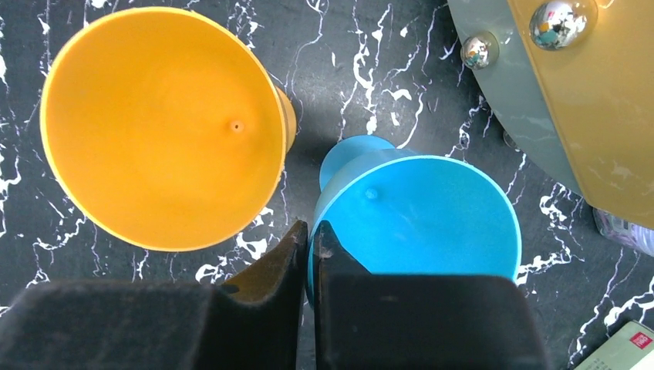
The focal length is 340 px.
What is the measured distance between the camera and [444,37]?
265 mm

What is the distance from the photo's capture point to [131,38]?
11.9 cm

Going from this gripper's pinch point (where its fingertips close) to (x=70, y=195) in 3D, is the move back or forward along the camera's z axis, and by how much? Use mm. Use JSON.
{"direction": "back", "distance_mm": 33}

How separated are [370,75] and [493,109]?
9.7 cm

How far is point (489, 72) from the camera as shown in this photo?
22.8 cm

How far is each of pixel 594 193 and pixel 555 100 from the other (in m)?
0.058

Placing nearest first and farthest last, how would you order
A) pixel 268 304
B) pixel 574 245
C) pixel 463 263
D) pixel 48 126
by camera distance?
pixel 268 304 < pixel 48 126 < pixel 463 263 < pixel 574 245

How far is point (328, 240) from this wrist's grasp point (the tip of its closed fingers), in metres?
0.035

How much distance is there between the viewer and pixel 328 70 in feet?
0.881

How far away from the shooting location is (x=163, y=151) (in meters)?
0.172

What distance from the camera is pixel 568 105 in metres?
0.166

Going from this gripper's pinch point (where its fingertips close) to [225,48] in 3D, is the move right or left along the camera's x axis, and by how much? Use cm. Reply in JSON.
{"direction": "left", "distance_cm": 3.0}

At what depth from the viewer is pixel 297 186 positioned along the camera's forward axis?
288mm

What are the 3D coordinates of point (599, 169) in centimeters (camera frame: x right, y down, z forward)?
(14.0, -0.9, 17.0)

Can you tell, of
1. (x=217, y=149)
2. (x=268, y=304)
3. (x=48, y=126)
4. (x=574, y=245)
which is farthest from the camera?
(x=574, y=245)

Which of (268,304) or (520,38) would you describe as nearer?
(268,304)

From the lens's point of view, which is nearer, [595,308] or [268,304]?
[268,304]

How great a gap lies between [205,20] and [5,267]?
0.338 meters

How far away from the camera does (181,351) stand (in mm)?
33

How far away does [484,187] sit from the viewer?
135mm

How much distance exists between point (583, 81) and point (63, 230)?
385 millimetres

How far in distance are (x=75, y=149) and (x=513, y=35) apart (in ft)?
0.717

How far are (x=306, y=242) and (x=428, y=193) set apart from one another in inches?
3.09

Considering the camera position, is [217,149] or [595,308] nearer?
[217,149]

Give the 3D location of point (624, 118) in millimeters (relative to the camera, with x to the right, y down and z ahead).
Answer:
(126, -30, 141)

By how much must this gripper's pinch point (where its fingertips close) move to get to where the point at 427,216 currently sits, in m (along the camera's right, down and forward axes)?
(0.064, -0.002, 0.037)

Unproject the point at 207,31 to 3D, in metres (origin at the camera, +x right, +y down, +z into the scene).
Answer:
(-0.041, -0.054, 0.113)
